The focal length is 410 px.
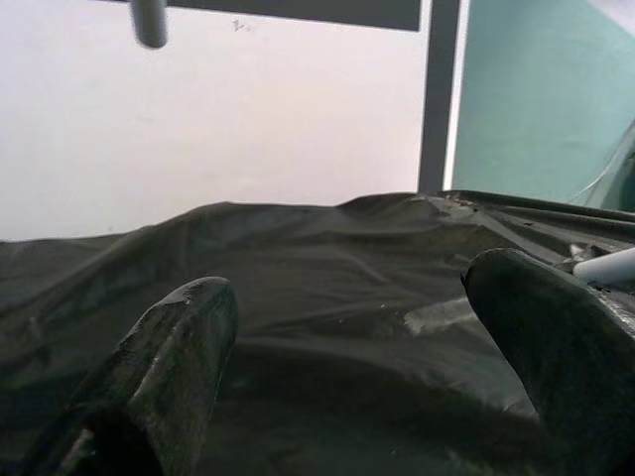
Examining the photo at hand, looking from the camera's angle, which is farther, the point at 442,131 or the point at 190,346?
the point at 442,131

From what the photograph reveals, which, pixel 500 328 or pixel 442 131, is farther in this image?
pixel 442 131

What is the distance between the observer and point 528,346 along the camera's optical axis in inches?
3.17

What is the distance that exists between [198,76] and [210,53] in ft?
0.109

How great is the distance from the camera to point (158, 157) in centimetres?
52.4

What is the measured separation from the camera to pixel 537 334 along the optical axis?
0.254 ft

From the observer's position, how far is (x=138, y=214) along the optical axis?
537 millimetres

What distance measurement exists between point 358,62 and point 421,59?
0.376 ft

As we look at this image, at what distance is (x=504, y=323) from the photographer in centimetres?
8.9

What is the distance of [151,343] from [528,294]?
71mm

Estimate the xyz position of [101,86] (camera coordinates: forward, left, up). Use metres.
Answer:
(0.475, 0.264, 0.182)

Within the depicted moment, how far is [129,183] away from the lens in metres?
0.522

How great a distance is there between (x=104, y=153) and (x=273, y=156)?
0.217 metres

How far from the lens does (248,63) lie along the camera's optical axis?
0.529 m

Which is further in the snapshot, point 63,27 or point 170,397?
point 63,27

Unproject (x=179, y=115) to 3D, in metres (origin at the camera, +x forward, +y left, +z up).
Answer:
(0.517, 0.186, 0.160)

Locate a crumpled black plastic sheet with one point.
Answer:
(327,269)

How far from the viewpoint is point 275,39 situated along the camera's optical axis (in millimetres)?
531
